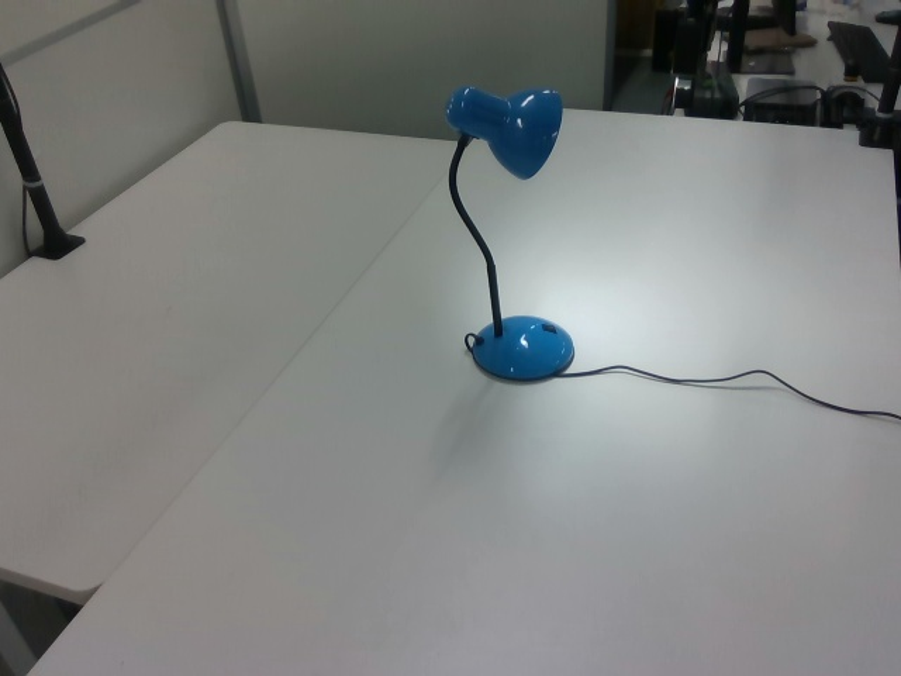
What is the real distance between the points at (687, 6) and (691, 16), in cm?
1.2
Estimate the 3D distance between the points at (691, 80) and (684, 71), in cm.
3.1
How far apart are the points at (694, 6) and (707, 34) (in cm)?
3.7
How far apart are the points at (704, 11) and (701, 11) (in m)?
0.005
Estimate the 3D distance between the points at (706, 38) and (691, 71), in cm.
5.0
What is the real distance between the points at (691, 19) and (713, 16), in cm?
5.2
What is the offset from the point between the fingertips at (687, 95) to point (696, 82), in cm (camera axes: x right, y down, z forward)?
1.9, -2.4, 3.1
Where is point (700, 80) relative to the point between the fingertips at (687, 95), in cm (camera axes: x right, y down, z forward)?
2.3, -2.5, 2.8
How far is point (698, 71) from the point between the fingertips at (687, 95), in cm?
4.6
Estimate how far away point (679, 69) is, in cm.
94.9
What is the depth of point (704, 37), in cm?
96.1
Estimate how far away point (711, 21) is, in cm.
96.0
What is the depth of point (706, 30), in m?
0.961
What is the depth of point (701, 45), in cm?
96.0
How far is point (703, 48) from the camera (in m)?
0.960
